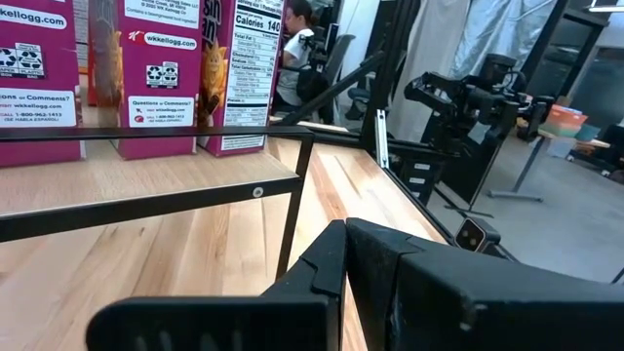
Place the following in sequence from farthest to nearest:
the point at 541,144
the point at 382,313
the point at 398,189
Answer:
the point at 541,144 → the point at 398,189 → the point at 382,313

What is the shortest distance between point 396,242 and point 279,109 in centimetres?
267.4

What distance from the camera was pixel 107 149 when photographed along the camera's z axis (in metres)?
0.192

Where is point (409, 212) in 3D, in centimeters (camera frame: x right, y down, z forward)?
(17.0, 6.0, 56.4)

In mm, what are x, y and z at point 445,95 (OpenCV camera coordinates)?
(349, -223, 842)

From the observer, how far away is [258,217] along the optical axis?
453mm

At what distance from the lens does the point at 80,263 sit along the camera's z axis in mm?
299

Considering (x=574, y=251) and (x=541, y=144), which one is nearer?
(x=574, y=251)

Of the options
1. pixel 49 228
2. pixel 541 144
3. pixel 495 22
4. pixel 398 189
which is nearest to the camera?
pixel 49 228

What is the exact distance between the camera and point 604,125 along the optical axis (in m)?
3.921

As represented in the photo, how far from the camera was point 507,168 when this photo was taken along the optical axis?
13.239 ft

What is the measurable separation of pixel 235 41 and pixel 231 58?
0.010 metres

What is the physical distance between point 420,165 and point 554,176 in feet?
16.602

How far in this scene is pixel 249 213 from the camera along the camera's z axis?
1.504 feet

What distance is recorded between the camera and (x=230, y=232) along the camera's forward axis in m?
0.405

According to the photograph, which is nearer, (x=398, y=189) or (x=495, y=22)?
(x=398, y=189)

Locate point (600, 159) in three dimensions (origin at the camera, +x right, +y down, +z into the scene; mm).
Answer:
(3841, -255, 4202)

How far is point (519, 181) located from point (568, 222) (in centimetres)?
64.1

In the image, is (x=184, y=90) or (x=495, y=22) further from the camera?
(x=495, y=22)

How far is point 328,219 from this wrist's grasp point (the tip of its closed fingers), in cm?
37.5

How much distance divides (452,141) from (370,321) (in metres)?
0.910

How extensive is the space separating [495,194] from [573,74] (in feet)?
7.893

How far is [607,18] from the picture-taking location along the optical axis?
4098mm

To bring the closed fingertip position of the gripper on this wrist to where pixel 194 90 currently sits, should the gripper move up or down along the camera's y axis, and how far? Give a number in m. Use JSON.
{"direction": "up", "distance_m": 0.073}

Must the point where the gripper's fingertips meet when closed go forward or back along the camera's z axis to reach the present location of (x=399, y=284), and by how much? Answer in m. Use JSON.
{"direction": "back", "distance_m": 0.051}

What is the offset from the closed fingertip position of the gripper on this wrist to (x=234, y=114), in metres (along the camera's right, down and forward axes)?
(-0.064, -0.062, 0.101)

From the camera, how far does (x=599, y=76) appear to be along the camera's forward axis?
13.179 ft
